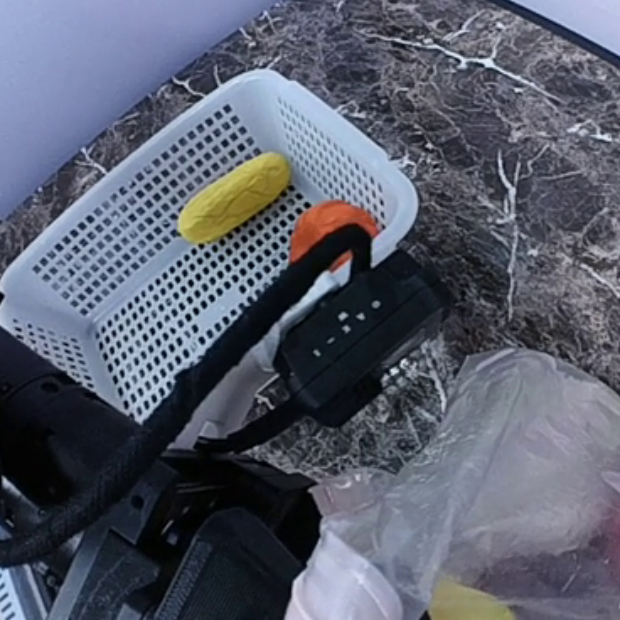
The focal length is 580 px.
Does the yellow fruit at (241, 194) measure more than 20 millimetres in width? Return JSON.
=> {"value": true}
Direction in the image for moving the yellow fruit at (241, 194) to the basket at (113, 297)? Answer up or down. Return JSON.
=> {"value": "down"}
Is the basket at (113, 297) on the right-hand or left-hand side of the yellow fruit at (241, 194) in this picture? Return JSON.
=> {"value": "left"}
